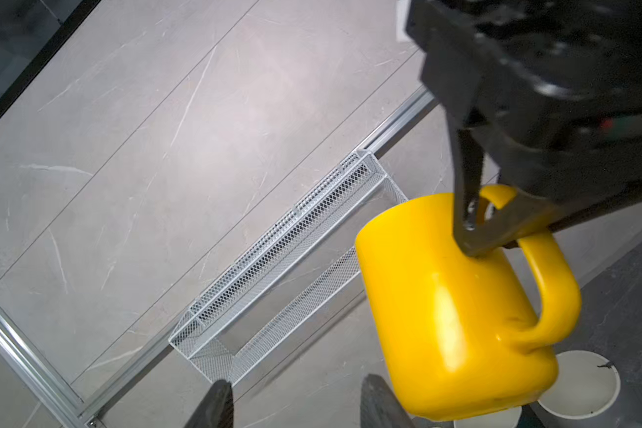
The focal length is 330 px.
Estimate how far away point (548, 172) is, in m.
0.088
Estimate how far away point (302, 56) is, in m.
0.621
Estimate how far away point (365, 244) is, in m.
0.190
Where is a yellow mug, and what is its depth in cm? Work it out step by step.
Pixel: (466, 341)
Endpoints: (377, 326), (572, 273)
Apparent size = sqrt((572 - 377)^2 + (326 - 273)^2) = 202 px
True size: about 8.6 cm
Distance from the camera = focal length * true size / apparent size = 330 * 8.6 / 202 = 14.0 cm
